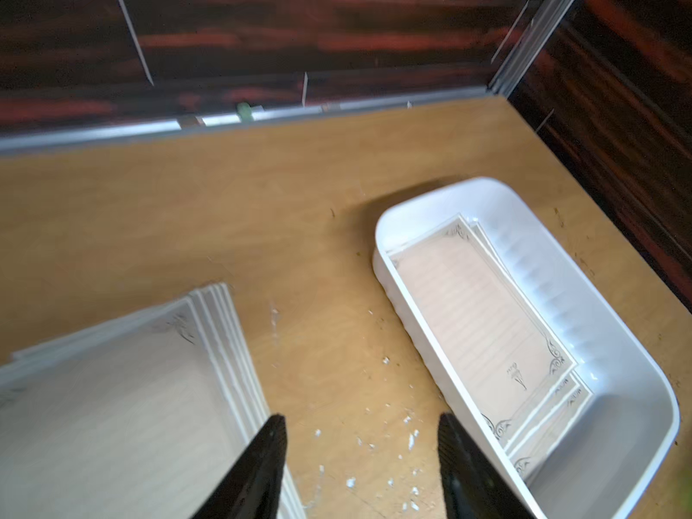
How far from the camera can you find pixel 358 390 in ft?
1.032

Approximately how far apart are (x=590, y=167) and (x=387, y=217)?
526 millimetres

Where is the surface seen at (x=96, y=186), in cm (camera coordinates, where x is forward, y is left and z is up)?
(35.9, 29.8, 8.2)

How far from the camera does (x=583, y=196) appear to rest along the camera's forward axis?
0.552 m

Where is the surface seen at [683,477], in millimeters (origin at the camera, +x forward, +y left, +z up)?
(343, -423, -256)

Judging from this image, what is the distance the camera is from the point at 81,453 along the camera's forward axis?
9.71 inches

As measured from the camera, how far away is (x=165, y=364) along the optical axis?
28.8 centimetres

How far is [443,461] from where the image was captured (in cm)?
8.2

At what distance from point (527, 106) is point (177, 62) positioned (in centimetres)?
69.2

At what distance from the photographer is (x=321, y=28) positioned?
16.30 inches

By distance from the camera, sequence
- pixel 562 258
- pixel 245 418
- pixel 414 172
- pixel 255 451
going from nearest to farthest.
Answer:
pixel 255 451 < pixel 245 418 < pixel 562 258 < pixel 414 172

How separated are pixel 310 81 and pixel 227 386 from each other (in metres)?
0.433

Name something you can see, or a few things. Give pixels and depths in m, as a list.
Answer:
- metal rail (217,119): 0.446 m

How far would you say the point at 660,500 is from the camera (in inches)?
12.78

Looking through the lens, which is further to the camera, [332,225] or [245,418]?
[332,225]

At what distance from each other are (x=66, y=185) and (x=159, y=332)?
21.0 cm

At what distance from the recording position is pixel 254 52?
1.315 ft
